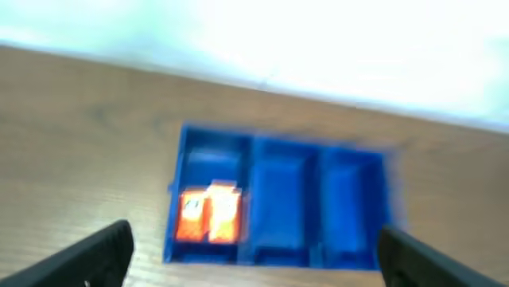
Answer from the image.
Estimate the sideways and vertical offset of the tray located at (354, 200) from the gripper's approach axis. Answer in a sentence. Aligning the claw with the tray located at (354, 200) in gripper coordinates takes 15.6 cm to the right and 19.8 cm down.
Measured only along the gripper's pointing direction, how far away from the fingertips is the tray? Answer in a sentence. For the fingertips to be even with the tray, the arm must advance 27.8 cm.
